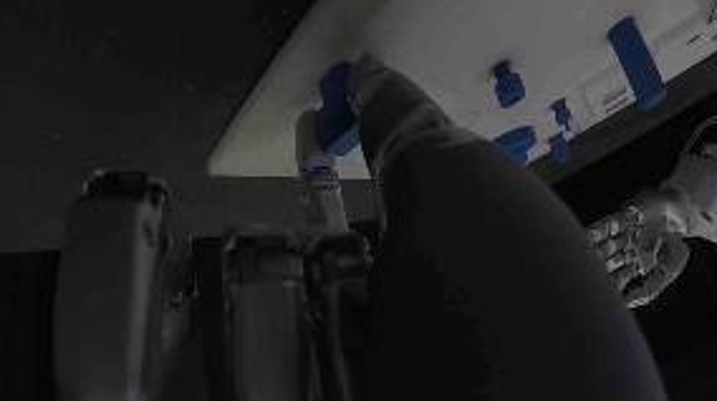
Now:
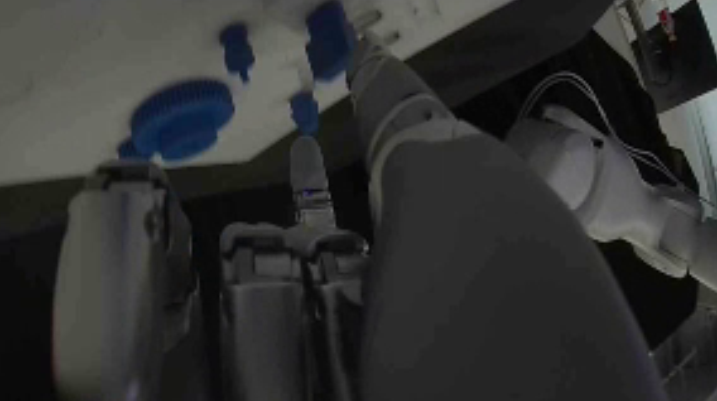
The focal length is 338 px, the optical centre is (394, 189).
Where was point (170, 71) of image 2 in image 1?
[524, 118]
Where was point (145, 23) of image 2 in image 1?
[538, 95]
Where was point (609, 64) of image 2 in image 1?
out of view
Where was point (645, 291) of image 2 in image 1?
out of view
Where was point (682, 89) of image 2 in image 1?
out of view
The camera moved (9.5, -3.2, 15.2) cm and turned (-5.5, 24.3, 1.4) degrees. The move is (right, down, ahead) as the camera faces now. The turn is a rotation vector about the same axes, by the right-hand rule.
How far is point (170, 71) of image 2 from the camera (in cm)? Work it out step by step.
In image 1: (524, 118)
Lens distortion: too large to triangulate
Estimated depth ≈ 13.7 cm
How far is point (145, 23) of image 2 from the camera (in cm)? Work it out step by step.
In image 1: (538, 95)
Lens distortion: too large to triangulate
Estimated depth ≈ 10.1 cm
